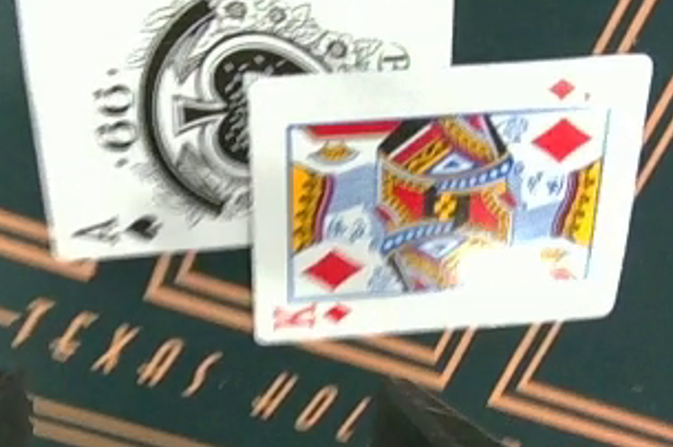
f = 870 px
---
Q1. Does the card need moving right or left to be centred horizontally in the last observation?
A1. left

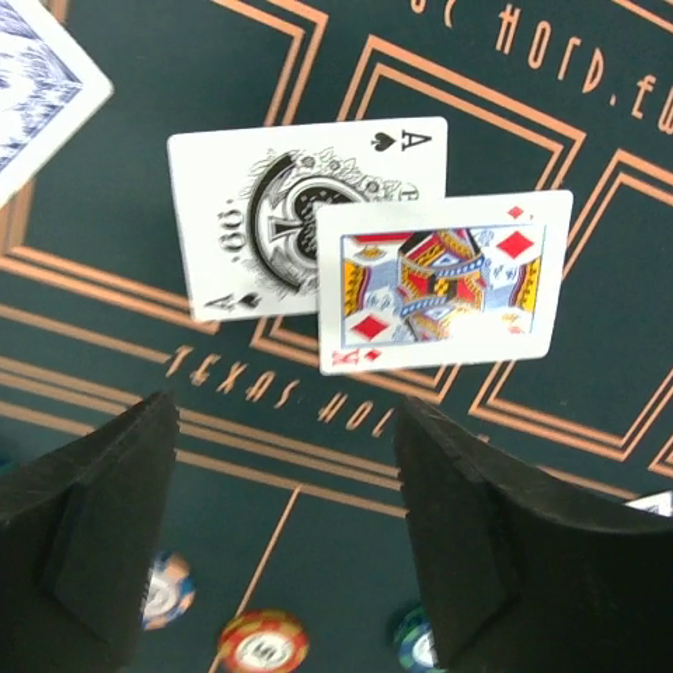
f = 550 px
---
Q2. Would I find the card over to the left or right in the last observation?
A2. right

